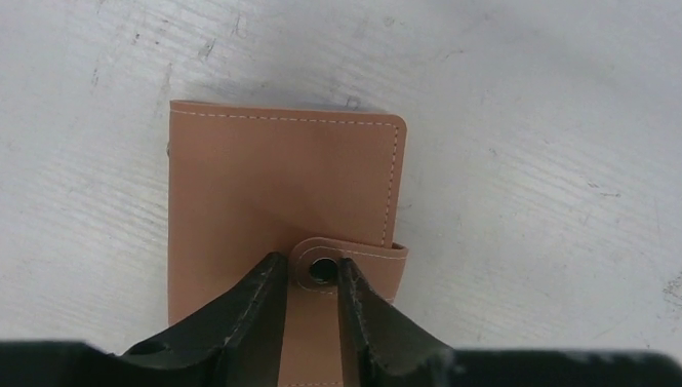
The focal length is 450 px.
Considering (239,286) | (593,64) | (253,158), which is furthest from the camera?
(593,64)

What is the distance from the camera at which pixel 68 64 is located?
0.139m

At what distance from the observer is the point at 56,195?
14.9 cm

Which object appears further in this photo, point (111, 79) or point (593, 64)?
point (593, 64)

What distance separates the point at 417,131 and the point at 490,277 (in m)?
0.068

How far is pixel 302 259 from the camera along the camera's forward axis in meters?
0.148

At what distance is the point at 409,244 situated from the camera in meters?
0.172

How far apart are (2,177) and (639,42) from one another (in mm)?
226

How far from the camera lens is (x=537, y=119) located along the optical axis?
6.49 inches

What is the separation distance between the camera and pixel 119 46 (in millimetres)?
140

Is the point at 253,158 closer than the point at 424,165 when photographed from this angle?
Yes

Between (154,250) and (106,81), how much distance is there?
6.0cm

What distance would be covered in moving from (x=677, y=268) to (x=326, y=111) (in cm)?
16.7

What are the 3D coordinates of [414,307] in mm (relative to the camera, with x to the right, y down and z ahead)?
(30, 46, 180)

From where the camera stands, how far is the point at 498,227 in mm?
175

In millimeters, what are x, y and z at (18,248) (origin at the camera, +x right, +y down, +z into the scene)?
(-115, 20, 152)

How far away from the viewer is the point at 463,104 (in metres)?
0.160

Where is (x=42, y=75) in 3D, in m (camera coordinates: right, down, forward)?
(-0.095, -0.038, 0.139)

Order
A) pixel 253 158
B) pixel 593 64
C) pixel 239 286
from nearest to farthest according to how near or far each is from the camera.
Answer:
pixel 239 286, pixel 253 158, pixel 593 64

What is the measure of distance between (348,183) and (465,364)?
0.116 metres

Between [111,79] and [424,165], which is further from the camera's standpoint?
[424,165]

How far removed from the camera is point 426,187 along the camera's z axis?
0.166 meters
